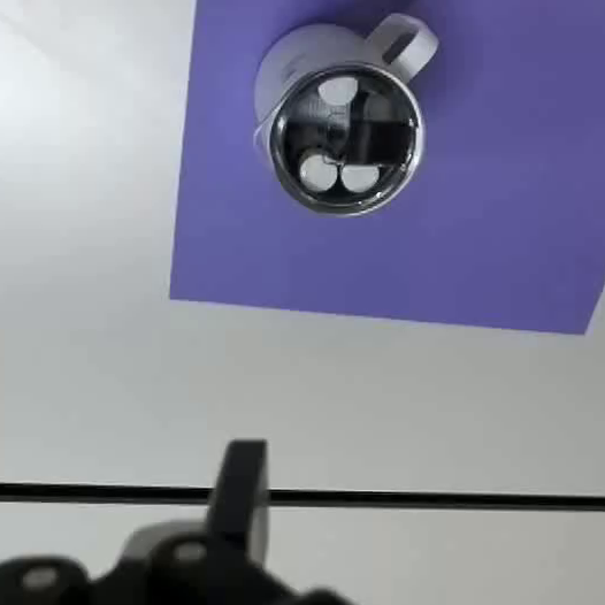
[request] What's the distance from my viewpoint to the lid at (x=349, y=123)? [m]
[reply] 0.461 metres
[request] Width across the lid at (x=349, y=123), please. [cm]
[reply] 8.2 centimetres
